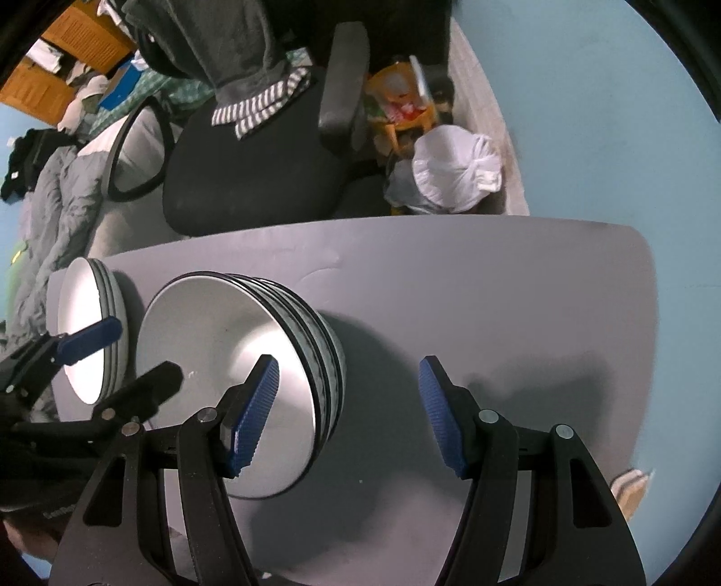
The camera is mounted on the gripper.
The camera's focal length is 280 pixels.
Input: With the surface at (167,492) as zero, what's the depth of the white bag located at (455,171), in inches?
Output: Just about 11.0 inches.
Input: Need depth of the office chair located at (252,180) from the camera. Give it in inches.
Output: Close to 18.4 inches.
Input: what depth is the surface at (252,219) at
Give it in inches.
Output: Depth: 18.6 inches.
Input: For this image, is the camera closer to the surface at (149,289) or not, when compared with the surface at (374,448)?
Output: no
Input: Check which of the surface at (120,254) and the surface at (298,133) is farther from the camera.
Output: Farther: the surface at (298,133)
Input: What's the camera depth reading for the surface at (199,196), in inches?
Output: 19.4 inches.
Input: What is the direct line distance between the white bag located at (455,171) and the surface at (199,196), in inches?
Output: About 20.7 inches, straight-line.
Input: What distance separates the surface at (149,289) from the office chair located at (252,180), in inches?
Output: My estimate is 12.2 inches.
